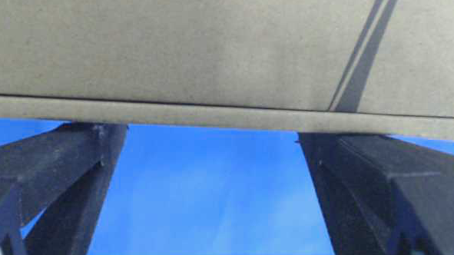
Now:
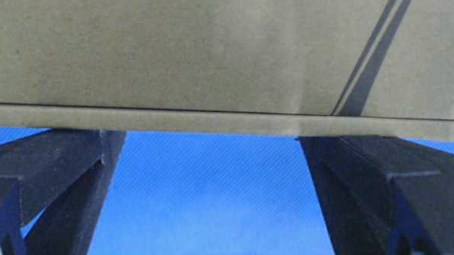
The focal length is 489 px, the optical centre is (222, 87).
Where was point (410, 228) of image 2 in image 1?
on the gripper
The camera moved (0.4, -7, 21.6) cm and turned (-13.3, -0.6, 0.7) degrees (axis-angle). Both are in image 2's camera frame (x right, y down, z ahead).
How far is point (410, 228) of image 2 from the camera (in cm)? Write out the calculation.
Same point in image 1: it moves with the camera, so can't triangulate
Estimated depth ≈ 8.0 cm
